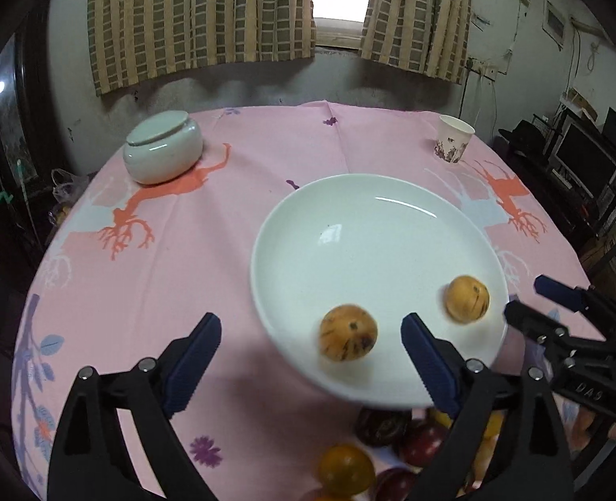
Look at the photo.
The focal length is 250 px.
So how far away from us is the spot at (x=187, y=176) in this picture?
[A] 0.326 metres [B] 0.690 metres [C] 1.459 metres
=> A
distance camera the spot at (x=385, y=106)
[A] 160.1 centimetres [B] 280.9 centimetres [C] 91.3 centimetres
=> C
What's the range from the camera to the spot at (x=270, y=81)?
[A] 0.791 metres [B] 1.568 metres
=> A
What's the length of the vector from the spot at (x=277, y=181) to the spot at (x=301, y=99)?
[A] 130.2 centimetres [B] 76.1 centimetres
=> B
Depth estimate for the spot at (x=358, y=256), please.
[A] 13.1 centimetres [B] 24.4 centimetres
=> B
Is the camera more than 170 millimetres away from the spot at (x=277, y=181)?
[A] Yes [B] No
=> A
